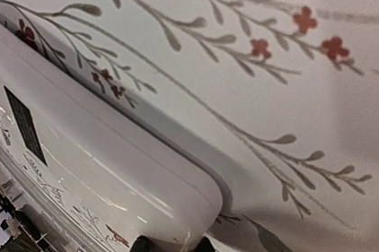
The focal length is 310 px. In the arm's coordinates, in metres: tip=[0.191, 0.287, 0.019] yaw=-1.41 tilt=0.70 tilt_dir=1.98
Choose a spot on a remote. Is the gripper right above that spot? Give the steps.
Remote: at (85, 139)
Spot straight below the gripper: (171, 250)
Error right in the picture ≈ -0.024 m
Error up in the picture ≈ 0.042 m
Picture right, in the arm's axes = (cos(yaw), sin(yaw)) = (cos(-1.41), sin(-1.41)) = (0.160, -0.987)
Picture up, in the arm's axes = (-sin(yaw), cos(yaw)) = (0.987, 0.160)
Move = error right × picture right + error up × picture up = -0.024 × (0.160, -0.987) + 0.042 × (0.987, 0.160) = (0.038, 0.030) m
Target = tip + move = (0.191, 0.287) + (0.038, 0.030) = (0.229, 0.317) m
Length of the move = √(0.038² + 0.030²) = 0.048 m
Lined up (within 0.02 m)? 0.048 ≥ 0.02, so no
